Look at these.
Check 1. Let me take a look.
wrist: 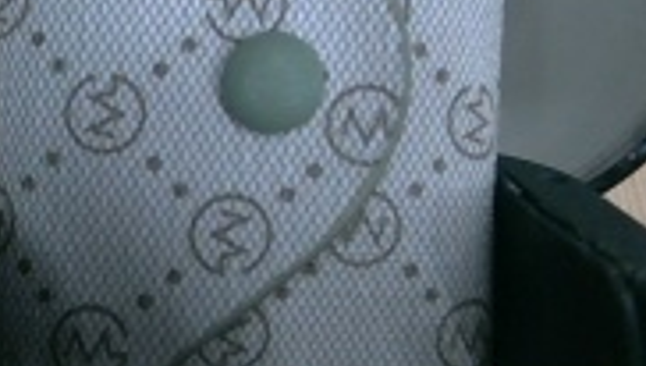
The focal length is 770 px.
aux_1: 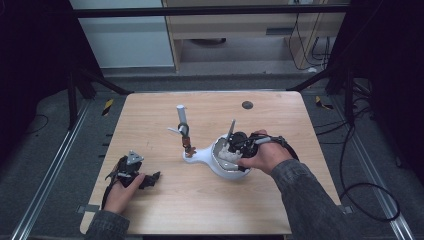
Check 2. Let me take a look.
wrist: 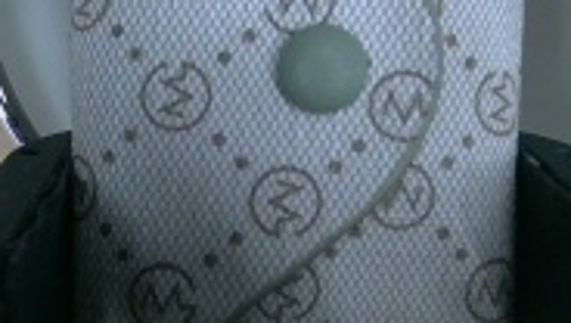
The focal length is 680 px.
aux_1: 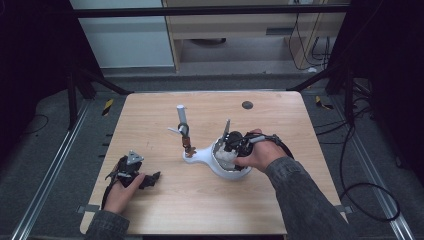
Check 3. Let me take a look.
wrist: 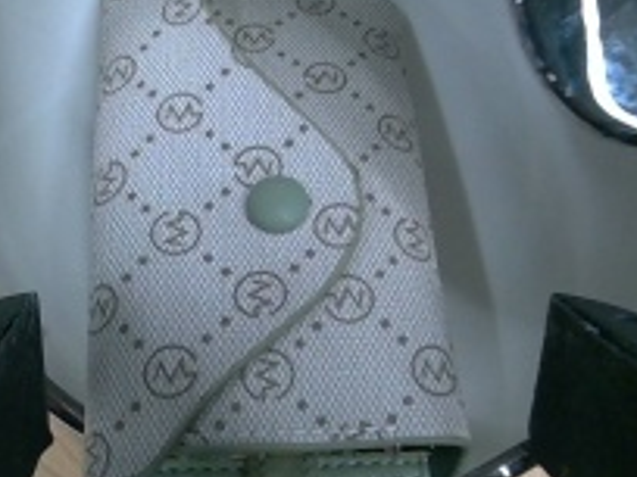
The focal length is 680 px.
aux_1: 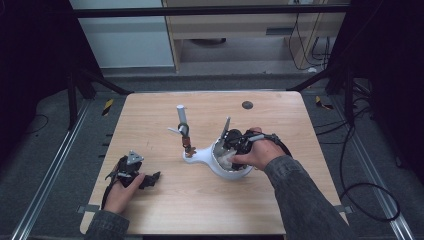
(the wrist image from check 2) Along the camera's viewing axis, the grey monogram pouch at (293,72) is 3.0 in out.
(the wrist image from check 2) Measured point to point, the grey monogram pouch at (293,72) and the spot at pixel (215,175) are 0.6 in apart.
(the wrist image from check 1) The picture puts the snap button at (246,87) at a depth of 3.0 in.
